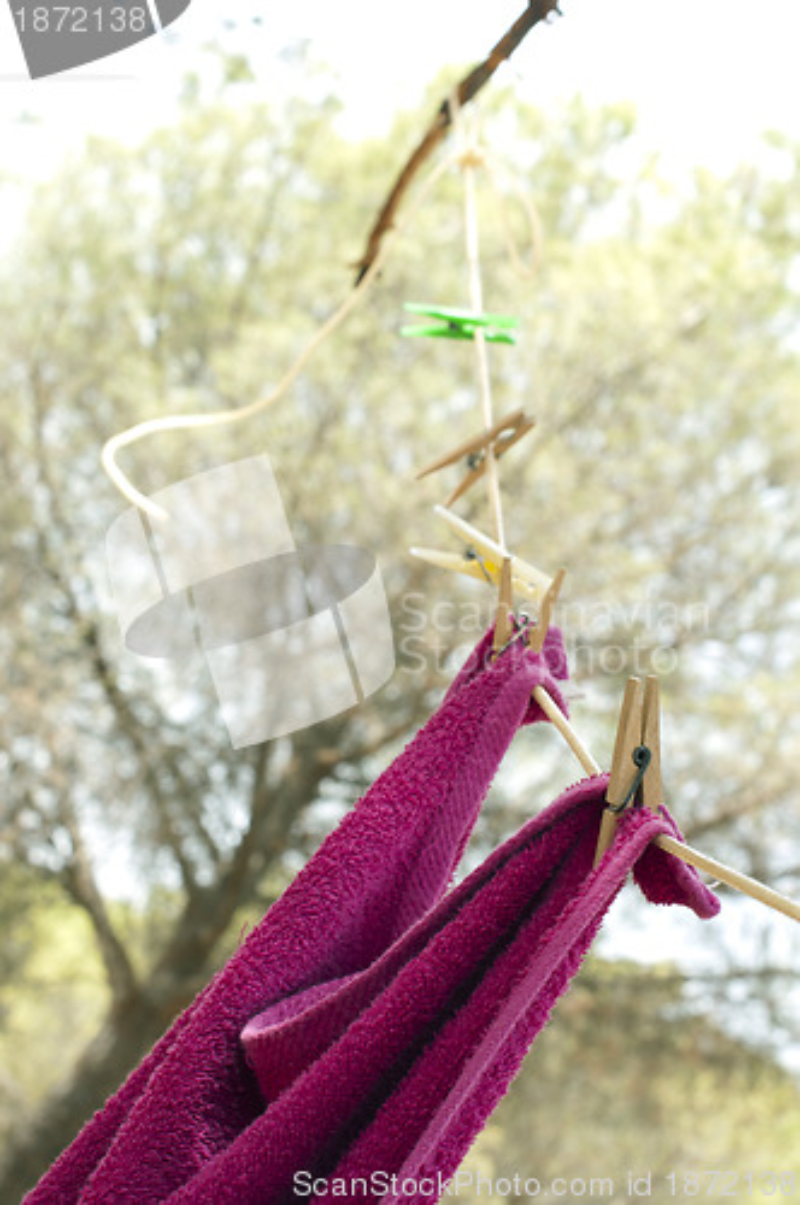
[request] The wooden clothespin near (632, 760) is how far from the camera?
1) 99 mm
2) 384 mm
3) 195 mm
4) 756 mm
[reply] 4
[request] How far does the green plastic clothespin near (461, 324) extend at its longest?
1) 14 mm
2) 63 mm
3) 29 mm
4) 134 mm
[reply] 2
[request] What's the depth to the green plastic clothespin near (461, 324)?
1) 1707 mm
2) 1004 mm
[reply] 2
